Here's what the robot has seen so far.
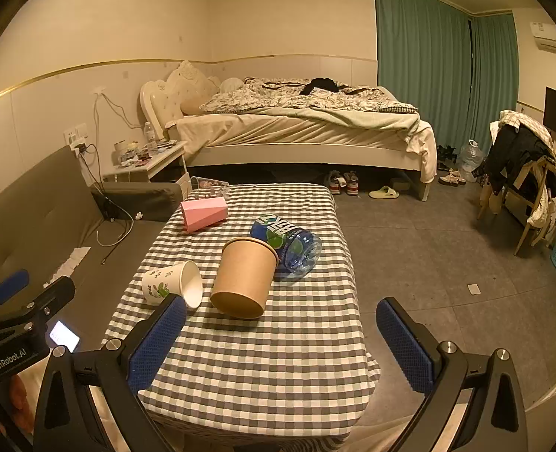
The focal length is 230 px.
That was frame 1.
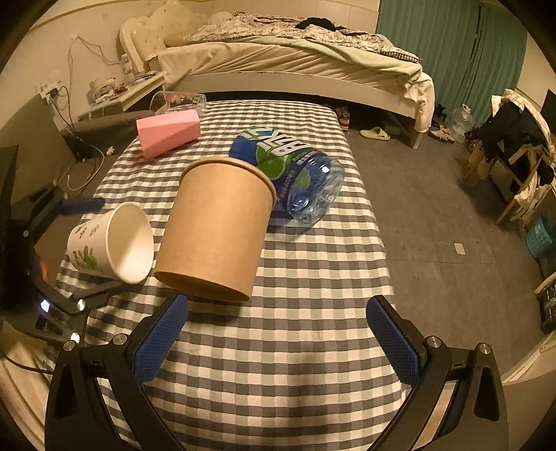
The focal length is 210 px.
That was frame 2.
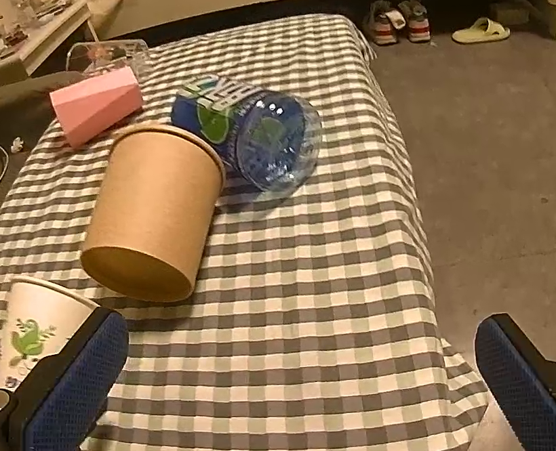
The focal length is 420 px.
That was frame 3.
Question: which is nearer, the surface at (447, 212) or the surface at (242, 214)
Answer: The surface at (242, 214).

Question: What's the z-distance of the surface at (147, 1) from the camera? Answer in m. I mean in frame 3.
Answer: ~1.31 m.

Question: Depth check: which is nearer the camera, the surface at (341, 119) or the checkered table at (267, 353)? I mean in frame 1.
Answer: The checkered table at (267, 353).

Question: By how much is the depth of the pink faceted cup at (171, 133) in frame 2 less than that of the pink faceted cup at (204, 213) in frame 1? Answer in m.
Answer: 0.20 m.

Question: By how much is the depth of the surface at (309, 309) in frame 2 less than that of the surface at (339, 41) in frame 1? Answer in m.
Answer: 1.88 m.

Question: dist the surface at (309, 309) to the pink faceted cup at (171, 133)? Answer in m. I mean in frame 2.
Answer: ~0.29 m.

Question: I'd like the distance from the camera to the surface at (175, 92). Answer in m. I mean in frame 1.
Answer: ~1.55 m.

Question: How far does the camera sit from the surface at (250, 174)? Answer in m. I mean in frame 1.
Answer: ~1.69 m.

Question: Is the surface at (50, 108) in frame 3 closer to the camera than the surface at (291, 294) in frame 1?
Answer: No.

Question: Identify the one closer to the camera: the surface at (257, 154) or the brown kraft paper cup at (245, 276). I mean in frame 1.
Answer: The brown kraft paper cup at (245, 276).

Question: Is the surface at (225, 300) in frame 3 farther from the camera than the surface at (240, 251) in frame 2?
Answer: Yes.

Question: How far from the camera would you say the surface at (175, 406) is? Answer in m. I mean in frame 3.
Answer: ~0.22 m.

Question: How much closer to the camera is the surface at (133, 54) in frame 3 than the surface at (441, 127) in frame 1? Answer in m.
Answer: 1.98 m.

